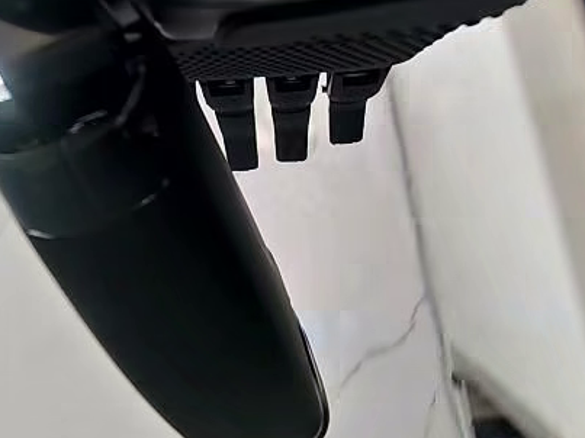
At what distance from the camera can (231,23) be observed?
55 millimetres

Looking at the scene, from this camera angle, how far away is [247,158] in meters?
0.180

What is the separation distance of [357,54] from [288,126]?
0.292ft

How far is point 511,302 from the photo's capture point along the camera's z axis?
36.0cm

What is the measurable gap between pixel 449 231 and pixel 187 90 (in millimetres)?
543

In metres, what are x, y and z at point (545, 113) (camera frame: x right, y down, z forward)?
(0.134, -0.057, 0.250)

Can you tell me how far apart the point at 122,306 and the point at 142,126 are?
0.026 metres

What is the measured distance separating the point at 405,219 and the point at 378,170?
0.096 metres

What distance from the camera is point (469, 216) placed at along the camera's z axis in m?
0.439

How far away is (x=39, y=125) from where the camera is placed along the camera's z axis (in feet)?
0.173

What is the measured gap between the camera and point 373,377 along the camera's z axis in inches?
28.15

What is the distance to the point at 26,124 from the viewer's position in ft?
0.173

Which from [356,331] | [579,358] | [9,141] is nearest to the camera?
[9,141]

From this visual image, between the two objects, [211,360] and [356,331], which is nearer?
[211,360]

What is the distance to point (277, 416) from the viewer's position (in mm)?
79

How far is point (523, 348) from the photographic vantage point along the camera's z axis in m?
0.351

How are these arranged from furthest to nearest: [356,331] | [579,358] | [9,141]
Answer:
[356,331], [579,358], [9,141]

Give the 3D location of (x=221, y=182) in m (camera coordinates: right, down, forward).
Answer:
(-0.011, -0.006, 0.066)

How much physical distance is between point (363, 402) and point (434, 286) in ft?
0.703

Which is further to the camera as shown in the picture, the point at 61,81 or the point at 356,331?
the point at 356,331

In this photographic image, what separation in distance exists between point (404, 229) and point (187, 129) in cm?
70.9

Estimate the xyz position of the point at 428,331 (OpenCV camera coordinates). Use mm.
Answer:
(207, 174, 708)
